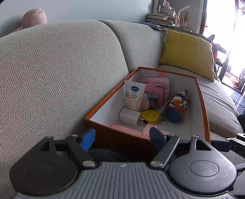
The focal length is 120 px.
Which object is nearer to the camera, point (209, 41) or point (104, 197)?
point (104, 197)

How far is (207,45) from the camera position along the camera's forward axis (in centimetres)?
70.3

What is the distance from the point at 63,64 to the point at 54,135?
0.443 feet

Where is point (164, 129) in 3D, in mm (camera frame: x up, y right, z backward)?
(-81, 114, -296)

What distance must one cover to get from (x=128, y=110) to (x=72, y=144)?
0.831 feet

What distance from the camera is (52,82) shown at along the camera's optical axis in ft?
0.588

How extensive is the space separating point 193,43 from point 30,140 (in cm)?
105.8

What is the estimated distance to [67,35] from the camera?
0.207 metres

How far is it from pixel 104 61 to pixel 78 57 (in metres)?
0.088

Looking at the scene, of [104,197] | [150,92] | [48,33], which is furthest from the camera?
[150,92]

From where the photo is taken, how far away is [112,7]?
1.830 feet

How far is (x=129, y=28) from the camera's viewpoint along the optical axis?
18.00 inches

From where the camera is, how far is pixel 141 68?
0.392 metres

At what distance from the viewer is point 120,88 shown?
30.8cm

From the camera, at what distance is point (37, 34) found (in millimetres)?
151

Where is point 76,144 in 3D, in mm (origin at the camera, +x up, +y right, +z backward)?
(-35, -36, -81)

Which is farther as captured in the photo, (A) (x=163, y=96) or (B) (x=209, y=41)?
(B) (x=209, y=41)
